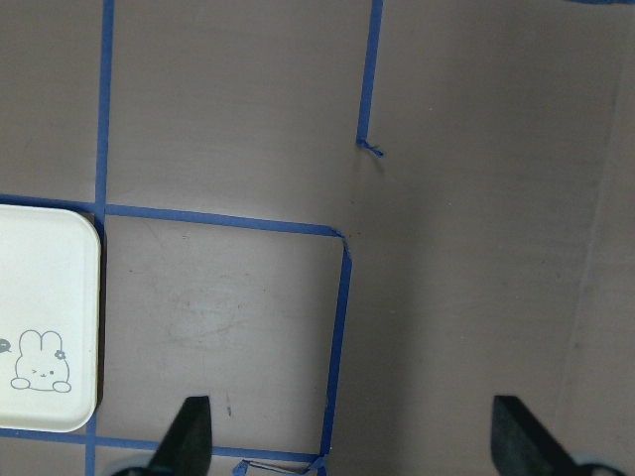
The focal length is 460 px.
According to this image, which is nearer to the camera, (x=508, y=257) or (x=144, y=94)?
(x=144, y=94)

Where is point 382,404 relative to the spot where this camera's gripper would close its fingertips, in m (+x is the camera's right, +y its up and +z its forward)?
(0.052, -0.112, 0.316)

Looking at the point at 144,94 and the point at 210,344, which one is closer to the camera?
the point at 144,94

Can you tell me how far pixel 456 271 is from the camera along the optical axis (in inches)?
18.02

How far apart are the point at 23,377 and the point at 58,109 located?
26.6cm

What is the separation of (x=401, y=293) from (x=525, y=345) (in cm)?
14.1

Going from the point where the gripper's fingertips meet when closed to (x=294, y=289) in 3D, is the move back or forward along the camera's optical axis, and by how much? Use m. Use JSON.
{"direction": "forward", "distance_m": 0.295}

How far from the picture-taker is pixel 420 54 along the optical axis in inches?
16.80

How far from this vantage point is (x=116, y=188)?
43.7 cm

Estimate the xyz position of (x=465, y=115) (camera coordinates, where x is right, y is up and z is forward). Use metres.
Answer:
(0.138, 0.118, 0.436)

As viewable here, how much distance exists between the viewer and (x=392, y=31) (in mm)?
423

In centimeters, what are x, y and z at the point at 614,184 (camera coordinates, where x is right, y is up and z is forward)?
(28.9, 5.4, 45.0)

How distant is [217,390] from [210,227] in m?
0.17

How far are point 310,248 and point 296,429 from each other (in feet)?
0.63

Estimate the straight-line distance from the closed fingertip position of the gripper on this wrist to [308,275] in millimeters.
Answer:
296

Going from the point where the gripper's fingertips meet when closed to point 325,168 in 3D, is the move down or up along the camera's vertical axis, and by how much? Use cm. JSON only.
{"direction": "up", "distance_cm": 12.6}

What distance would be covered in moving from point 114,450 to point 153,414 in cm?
5.8

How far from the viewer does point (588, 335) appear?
0.47 m

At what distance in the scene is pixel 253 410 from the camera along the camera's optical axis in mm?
472

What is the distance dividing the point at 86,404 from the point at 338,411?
0.26 metres

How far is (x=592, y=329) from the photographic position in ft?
1.55

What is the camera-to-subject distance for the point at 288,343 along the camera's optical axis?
0.46m

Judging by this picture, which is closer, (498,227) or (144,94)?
(144,94)

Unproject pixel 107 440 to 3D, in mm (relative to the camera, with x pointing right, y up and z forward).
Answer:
(-219, -207, 473)

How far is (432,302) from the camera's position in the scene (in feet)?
1.51
